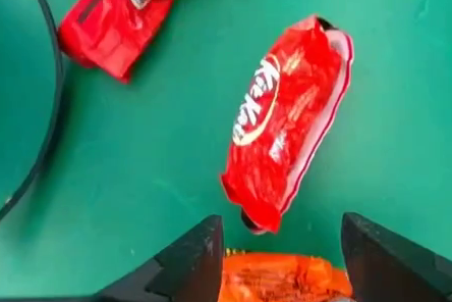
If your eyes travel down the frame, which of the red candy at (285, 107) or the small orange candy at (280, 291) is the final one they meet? The small orange candy
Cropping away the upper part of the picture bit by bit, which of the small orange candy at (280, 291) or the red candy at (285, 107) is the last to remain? The small orange candy
